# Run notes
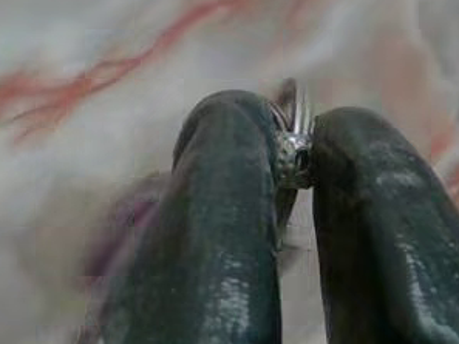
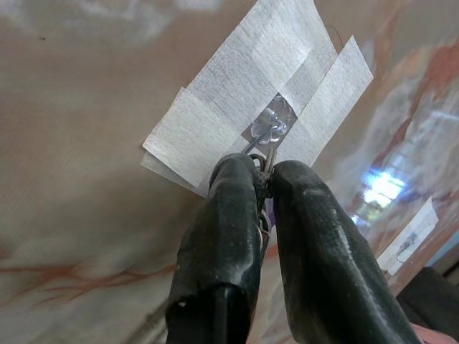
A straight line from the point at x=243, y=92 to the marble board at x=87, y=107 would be 60 millimeters long.
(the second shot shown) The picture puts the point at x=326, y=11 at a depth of 121 millimeters.
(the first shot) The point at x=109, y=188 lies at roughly 203 millimeters from the camera.
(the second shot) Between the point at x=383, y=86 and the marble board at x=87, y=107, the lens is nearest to the marble board at x=87, y=107.
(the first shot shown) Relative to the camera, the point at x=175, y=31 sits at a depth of 188 millimeters.
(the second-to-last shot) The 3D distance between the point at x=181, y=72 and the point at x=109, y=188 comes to 44 millimeters.
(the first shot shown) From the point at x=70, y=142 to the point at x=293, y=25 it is 85 millimeters.
